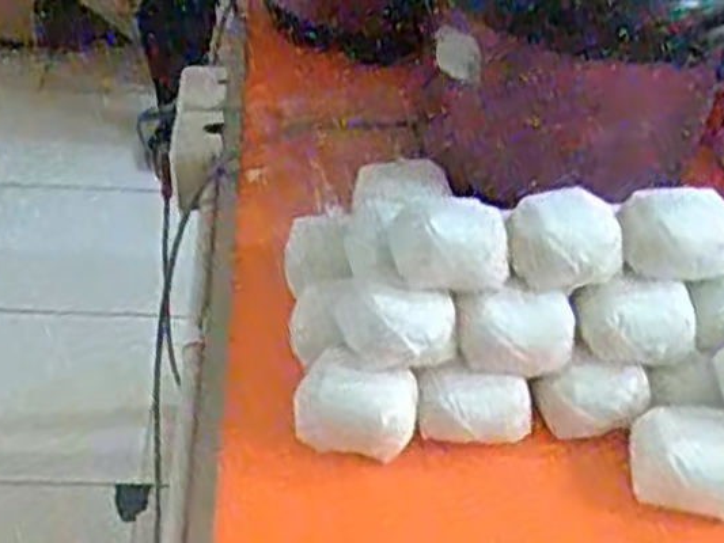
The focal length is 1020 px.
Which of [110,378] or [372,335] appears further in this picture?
[372,335]

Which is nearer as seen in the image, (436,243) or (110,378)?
(110,378)

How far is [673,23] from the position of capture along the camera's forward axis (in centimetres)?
88.6

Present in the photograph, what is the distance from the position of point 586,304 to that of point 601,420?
0.086 meters

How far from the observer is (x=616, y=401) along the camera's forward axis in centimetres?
75.3

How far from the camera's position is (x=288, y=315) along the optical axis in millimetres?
801

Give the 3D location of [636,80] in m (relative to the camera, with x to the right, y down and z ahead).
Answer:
(0.252, -0.176, 0.935)

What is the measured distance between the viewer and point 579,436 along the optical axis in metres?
0.753

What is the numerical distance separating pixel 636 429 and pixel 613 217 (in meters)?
0.156

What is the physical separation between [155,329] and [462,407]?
0.764 ft

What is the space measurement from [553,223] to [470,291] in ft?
0.260

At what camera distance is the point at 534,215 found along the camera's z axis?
2.455 feet

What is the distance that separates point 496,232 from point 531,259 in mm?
33

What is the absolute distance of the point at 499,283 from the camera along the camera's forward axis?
29.24 inches

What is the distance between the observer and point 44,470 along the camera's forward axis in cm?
68.6

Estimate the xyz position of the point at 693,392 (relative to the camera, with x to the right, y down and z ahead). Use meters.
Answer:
(0.243, 0.089, 0.746)

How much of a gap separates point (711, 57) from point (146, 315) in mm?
565

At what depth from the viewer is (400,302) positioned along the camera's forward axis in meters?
0.735

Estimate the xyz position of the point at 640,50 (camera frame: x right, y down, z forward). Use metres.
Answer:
(0.252, -0.200, 0.922)

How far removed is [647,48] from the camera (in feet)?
3.008
